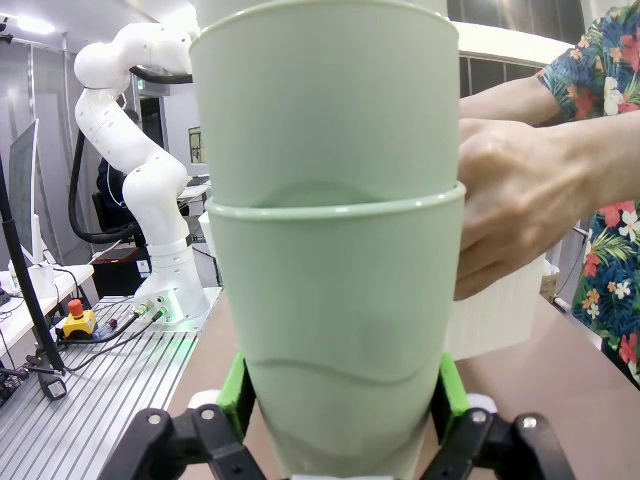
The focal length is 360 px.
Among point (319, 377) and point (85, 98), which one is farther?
point (85, 98)

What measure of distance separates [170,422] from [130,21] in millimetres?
4351

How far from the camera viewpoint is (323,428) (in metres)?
0.095

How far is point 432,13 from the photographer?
2.46 inches

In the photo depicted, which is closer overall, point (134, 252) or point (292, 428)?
point (292, 428)

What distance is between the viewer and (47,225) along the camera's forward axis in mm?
2808

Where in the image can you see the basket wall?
(500, 310)

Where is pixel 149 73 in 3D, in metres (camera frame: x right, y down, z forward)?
(-0.423, -0.445, 0.740)

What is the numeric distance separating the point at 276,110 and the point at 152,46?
33.71 inches

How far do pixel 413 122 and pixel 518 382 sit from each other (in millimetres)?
431

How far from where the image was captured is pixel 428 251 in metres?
0.079

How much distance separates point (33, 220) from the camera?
0.701 meters

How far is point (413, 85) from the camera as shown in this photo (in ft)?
0.217

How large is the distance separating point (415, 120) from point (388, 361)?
5.8cm

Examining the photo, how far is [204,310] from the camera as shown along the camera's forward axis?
0.889m

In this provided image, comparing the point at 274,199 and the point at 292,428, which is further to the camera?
the point at 292,428

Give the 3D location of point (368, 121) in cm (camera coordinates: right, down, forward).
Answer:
(0.9, -2.6, 6.6)

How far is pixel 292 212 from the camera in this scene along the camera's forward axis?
71mm
